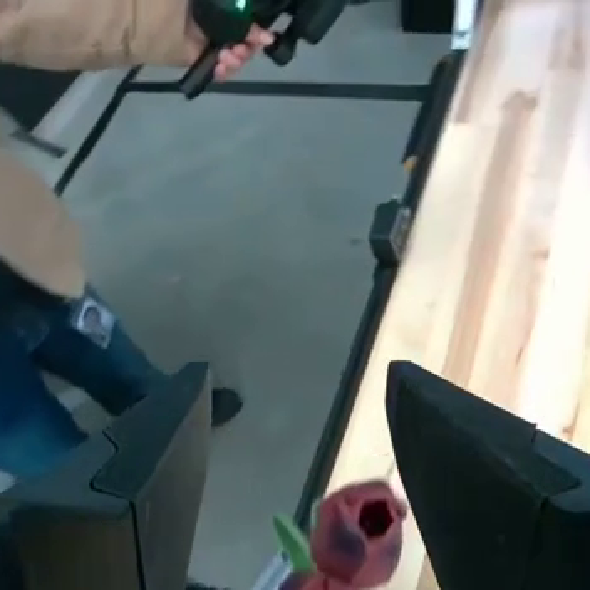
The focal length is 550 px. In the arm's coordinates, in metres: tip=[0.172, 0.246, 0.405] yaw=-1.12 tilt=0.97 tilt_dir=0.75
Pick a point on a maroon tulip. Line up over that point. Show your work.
Maroon tulip: pixel (361, 512)
Spot straight below the gripper: (478, 571)
Error right in the picture ≈ -0.017 m
Error up in the picture ≈ -0.005 m (measured in the arm's xy plane; from this camera angle, the point appears above the landing spot)
Picture right, in the arm's axes = (cos(yaw), sin(yaw)) = (cos(-1.12), sin(-1.12)) = (0.436, -0.900)
Picture up, in the arm's axes = (-sin(yaw), cos(yaw)) = (0.900, 0.436)
Move = error right * picture right + error up * picture up = -0.017 * (0.436, -0.900) + (-0.005) * (0.900, 0.436) = (-0.012, 0.013) m
Goal = tip + move = (0.172, 0.246) + (-0.012, 0.013) = (0.160, 0.259) m
Distance to move = sqrt((-0.012)^2 + 0.013^2) = 0.018 m
Lined up before moving (within 0.02 m)? 0.018 < 0.02, so yes
